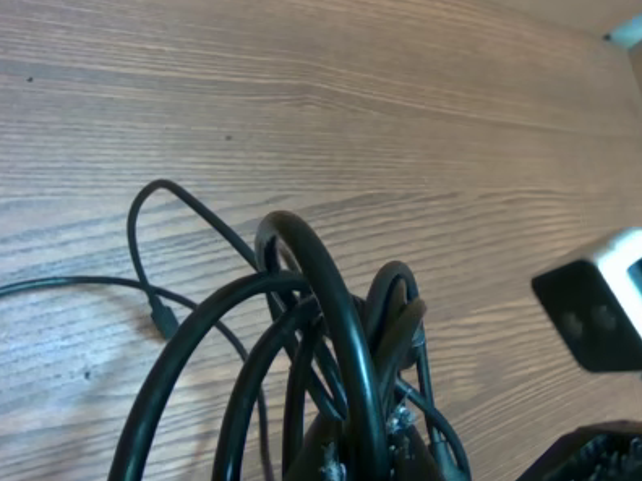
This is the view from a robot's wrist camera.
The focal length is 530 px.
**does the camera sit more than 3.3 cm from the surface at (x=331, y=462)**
Yes.

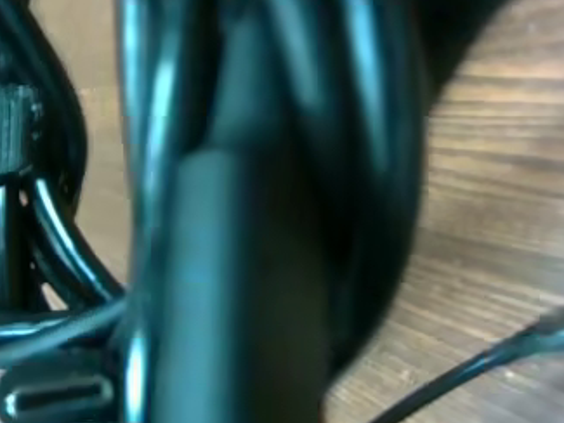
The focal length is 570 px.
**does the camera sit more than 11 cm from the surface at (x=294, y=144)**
No.

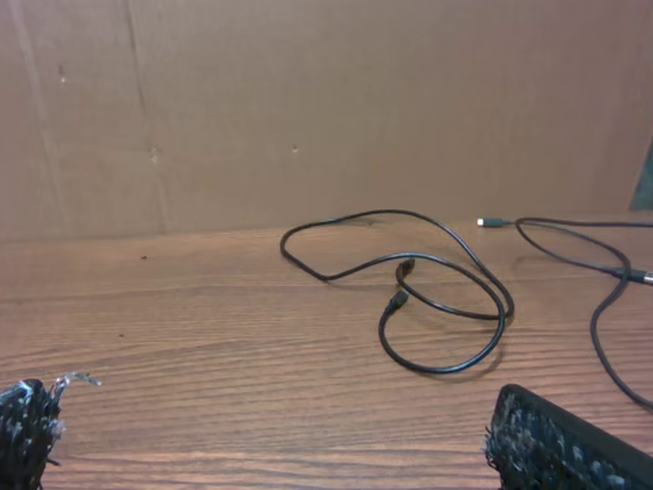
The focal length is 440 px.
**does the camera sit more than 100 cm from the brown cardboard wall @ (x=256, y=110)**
No.

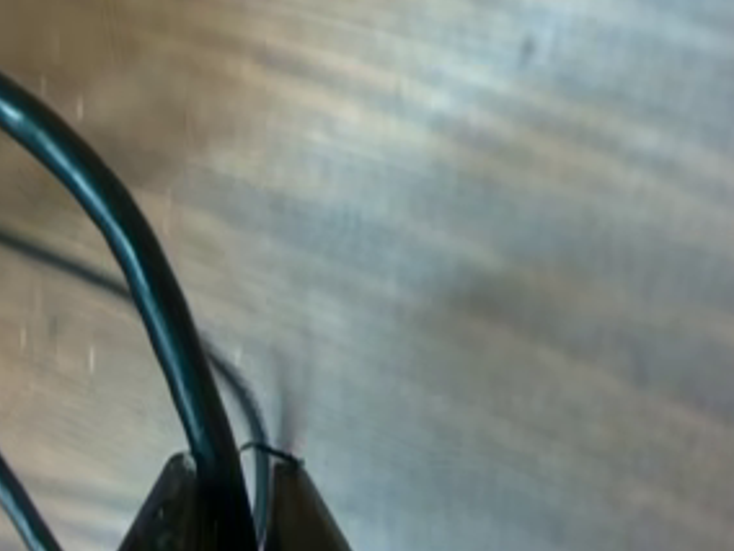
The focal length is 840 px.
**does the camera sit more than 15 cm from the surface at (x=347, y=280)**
Yes.

